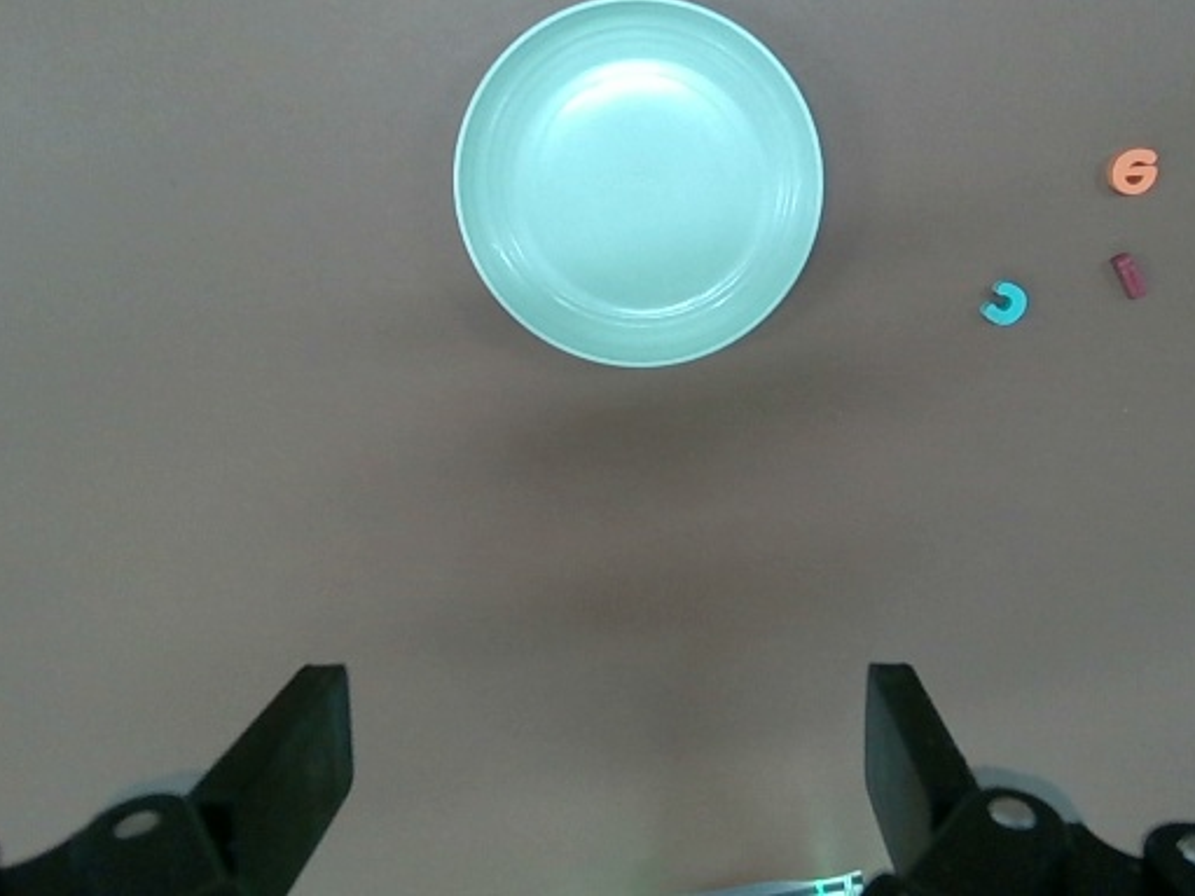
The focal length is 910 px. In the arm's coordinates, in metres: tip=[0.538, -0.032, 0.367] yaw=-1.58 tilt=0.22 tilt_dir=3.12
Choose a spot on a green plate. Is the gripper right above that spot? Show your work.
Green plate: pixel (637, 146)
Where the gripper would land: (649, 258)
Gap right in the image ≈ -0.005 m
Gap up in the image ≈ 0.062 m
Image right, in the arm's axes = (cos(yaw), sin(yaw)) = (cos(-1.58), sin(-1.58)) = (-0.009, -1.000)
Image up, in the arm's axes = (-sin(yaw), cos(yaw)) = (1.000, -0.009)
Move = gap right · image right + gap up · image up = -0.005 · (-0.009, -1.000) + 0.062 · (1.000, -0.009) = (0.062, 0.004) m
Goal = tip + move = (0.538, -0.032) + (0.062, 0.004) = (0.600, -0.028) m
Length of the move = √(0.062² + 0.004²) = 0.062 m
Lined up (within 0.02 m)? 0.062 ≥ 0.02, so no
